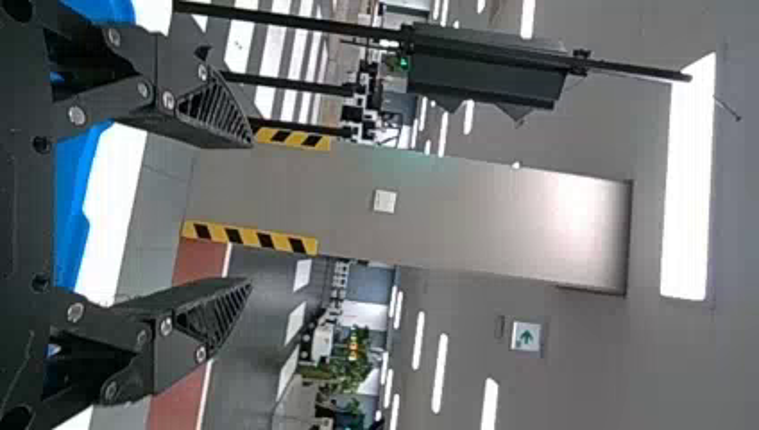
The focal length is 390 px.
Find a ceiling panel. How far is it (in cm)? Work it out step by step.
Location: (690, 180)
Edges: (683, 297), (692, 63)
Size in pixels = sqrt((692 - 683)**2 + (297 - 63)**2) = 234 px
Physical size ~ 123.3 cm
Distance = focal length * physical size / size in pixels = 390 * 123.3 / 234 = 205.5 cm
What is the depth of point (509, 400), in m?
3.636
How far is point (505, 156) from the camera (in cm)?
464.1
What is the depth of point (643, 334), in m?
2.140
